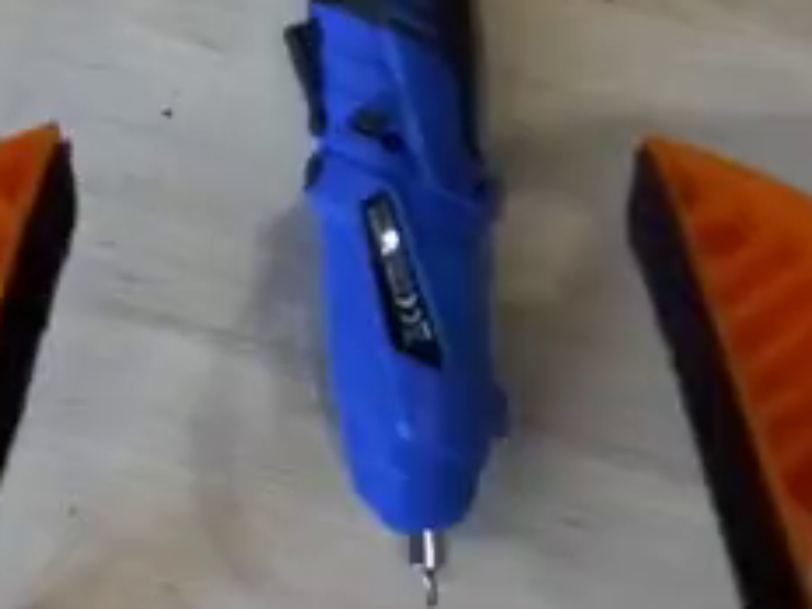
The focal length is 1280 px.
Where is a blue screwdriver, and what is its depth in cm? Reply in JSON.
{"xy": [400, 190], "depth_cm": 36.0}
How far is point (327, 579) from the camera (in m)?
0.398
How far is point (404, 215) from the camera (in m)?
0.359
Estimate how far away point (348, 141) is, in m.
0.366
